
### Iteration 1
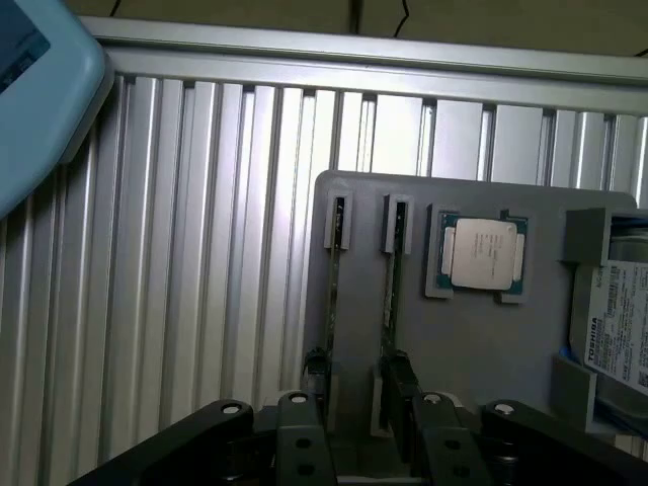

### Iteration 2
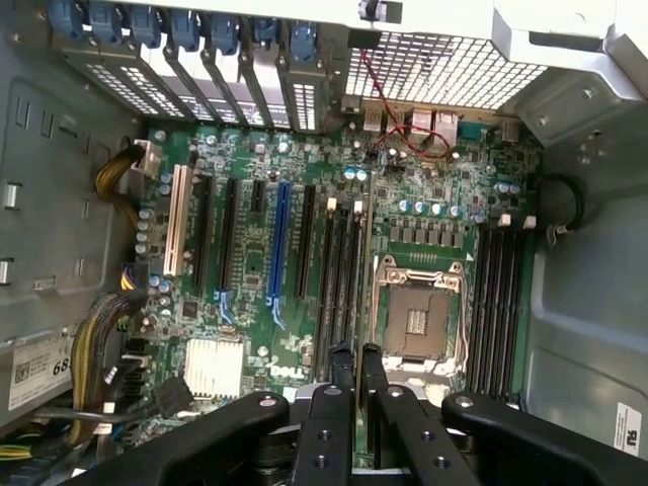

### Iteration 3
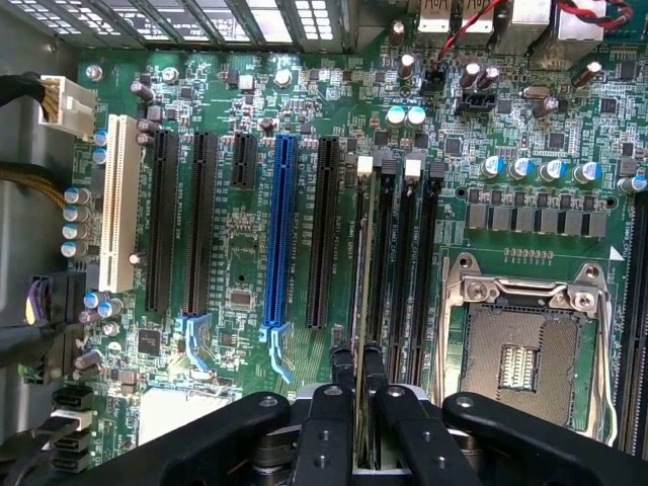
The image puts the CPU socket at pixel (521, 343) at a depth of 182 mm.
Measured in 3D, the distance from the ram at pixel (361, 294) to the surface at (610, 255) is 113 mm.
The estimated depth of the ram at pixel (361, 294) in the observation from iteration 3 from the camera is 189 mm.
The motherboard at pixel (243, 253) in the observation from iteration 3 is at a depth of 198 mm.
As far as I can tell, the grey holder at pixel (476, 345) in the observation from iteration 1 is 255 mm from the camera.
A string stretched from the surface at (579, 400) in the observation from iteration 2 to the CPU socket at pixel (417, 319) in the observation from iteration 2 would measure 118 mm.
